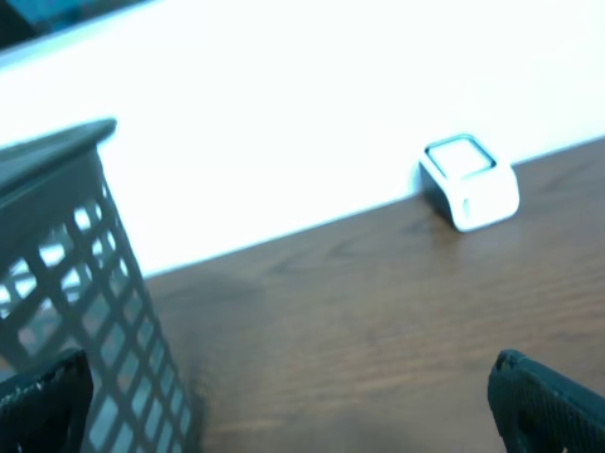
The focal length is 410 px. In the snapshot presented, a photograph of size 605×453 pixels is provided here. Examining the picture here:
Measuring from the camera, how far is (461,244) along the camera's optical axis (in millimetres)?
507

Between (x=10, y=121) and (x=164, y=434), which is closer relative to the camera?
(x=164, y=434)

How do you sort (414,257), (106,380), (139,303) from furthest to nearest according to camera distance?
1. (414,257)
2. (139,303)
3. (106,380)

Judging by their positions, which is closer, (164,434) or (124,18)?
(164,434)

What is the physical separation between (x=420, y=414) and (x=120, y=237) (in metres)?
0.265

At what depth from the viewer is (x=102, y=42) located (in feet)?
1.721

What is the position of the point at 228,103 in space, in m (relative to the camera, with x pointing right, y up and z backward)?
(-0.104, 0.173, -0.574)

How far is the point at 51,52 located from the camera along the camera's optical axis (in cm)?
52.3

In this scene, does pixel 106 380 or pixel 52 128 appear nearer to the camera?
pixel 106 380

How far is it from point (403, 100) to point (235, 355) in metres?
0.424

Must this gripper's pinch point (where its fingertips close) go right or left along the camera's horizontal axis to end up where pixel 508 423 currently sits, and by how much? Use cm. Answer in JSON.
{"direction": "right", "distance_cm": 4.8}

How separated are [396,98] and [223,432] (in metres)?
0.485

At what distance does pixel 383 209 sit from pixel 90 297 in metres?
0.491

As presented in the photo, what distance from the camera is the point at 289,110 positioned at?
0.587m

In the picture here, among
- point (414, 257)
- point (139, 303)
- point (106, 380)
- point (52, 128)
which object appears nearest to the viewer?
point (106, 380)

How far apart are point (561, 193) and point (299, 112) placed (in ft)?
1.214

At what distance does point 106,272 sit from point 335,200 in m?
0.448

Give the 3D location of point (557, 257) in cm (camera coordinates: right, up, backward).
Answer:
(27.3, -3.3, -44.4)

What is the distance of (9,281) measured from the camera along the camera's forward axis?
0.173 m

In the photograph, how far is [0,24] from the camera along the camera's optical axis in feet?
1.737

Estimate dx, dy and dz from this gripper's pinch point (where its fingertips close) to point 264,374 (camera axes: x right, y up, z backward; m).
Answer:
(-0.035, -0.114, -0.312)

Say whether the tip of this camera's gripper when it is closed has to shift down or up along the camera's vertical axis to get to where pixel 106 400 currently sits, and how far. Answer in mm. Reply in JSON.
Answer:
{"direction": "down", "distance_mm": 65}

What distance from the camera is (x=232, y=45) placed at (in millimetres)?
544

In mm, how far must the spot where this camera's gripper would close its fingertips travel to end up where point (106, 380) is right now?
181

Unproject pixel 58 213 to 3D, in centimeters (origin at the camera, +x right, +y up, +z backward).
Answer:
(-12.9, 0.7, -21.1)

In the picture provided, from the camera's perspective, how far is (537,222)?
507 mm

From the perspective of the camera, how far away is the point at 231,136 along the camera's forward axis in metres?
0.593
